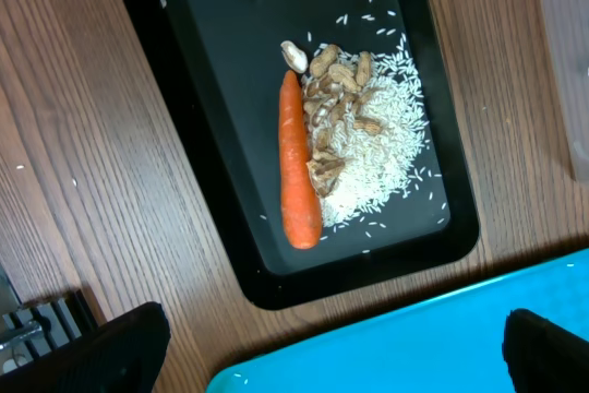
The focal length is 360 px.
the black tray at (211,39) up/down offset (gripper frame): 6.2 cm up.
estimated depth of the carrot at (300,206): 26.8 cm.
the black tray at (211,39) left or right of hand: Left.
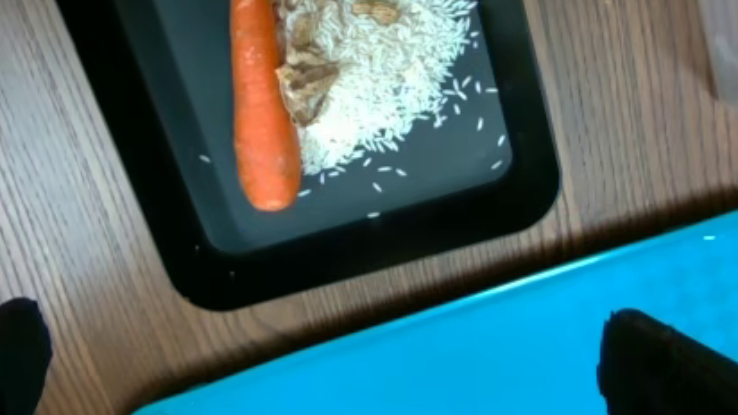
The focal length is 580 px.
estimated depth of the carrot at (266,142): 26.8 cm.
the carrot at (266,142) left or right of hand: Left.
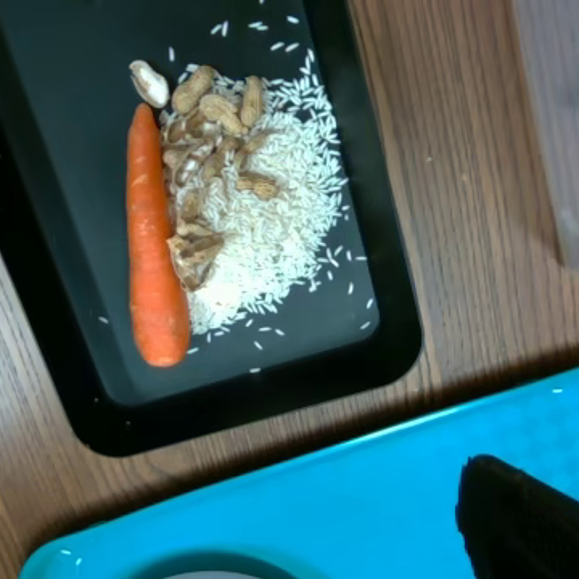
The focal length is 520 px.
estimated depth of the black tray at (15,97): 27.1 cm.
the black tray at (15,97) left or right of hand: Left.
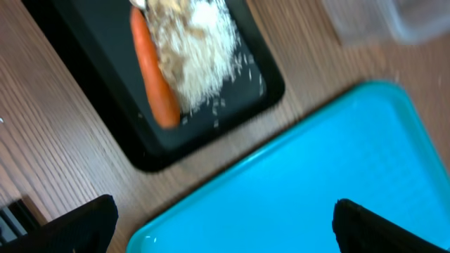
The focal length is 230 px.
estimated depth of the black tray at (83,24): 25.5 cm.
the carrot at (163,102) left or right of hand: Left.
